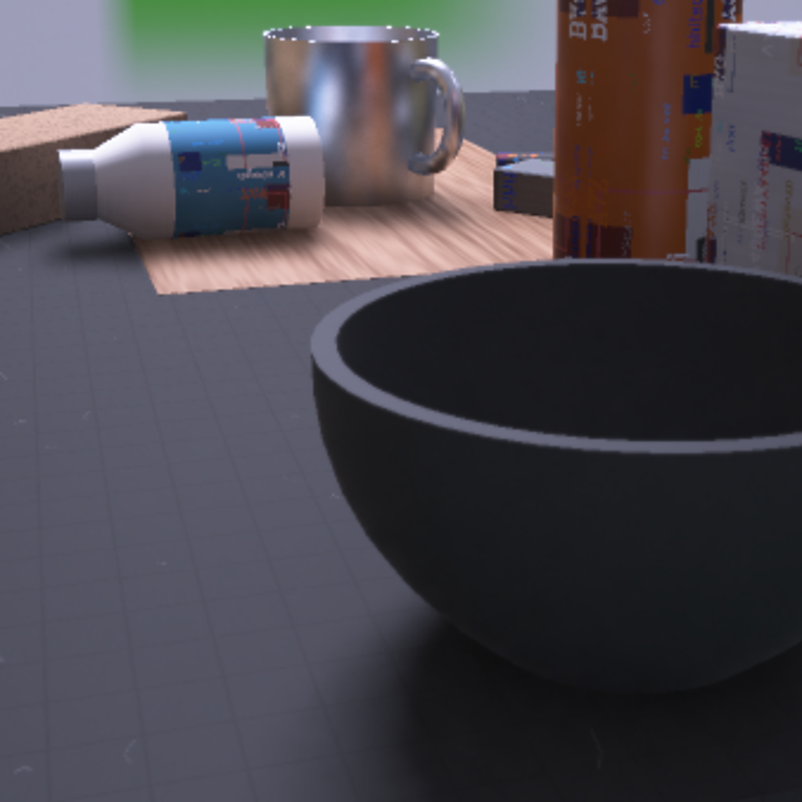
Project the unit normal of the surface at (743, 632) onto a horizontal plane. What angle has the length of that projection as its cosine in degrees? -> 35
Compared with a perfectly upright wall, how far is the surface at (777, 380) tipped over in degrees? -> 17
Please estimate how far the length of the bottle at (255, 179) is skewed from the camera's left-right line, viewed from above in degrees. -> 17
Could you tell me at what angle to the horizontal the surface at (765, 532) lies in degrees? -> 81
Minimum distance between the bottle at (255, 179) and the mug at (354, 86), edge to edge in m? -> 0.023
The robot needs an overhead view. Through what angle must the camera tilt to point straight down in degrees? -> 71
